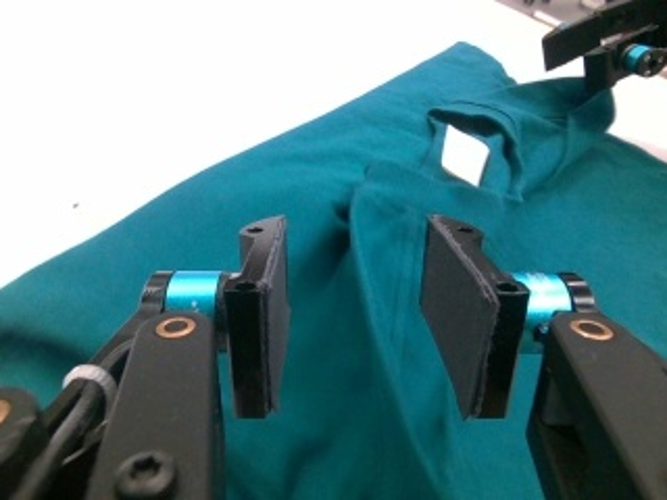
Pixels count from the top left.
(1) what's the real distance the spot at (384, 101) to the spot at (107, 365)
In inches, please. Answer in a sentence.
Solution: In the real scene, the spot at (384, 101) and the spot at (107, 365) are separated by 10.8 inches, point to point.
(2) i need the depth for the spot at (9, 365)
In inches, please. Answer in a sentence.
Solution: The spot at (9, 365) has a depth from the camera of 5.4 inches.
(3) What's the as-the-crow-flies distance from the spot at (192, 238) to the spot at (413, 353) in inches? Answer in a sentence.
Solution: Measured in 3D, the distance from the spot at (192, 238) to the spot at (413, 353) is 4.1 inches.
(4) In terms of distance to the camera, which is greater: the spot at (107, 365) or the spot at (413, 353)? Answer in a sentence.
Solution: Checking the spot at (107, 365) against the spot at (413, 353), the farther from the camera turns out to be the spot at (413, 353).
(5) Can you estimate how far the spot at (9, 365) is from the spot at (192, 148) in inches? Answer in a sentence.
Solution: Taking depth into account, the spot at (192, 148) and the spot at (9, 365) are 5.4 inches apart.
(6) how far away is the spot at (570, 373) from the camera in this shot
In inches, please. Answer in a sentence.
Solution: In camera coordinates, the spot at (570, 373) has a depth of 2.5 inches.
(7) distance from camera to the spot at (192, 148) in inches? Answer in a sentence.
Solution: The spot at (192, 148) sits 9.3 inches from the camera.
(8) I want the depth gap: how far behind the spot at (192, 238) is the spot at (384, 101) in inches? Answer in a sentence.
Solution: The camera's distance to the spot at (384, 101) is greater than its distance to the spot at (192, 238) by 4.6 inches.
